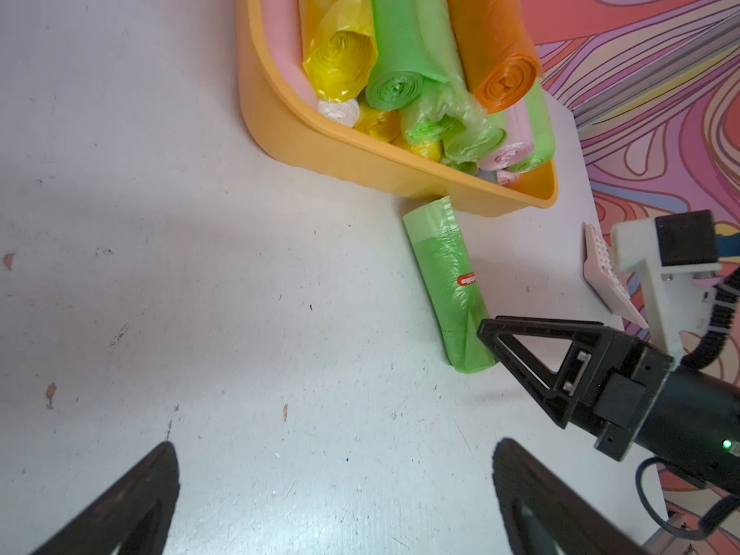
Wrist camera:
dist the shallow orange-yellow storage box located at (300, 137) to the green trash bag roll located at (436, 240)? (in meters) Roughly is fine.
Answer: 0.15 meters.
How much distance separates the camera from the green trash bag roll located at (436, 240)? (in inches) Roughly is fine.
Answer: 11 inches.
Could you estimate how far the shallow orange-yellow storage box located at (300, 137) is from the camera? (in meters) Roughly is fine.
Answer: 0.20 meters.
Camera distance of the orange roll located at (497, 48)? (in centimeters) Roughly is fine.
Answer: 21 centimeters.
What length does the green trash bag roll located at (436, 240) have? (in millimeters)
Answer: 142 millimeters.
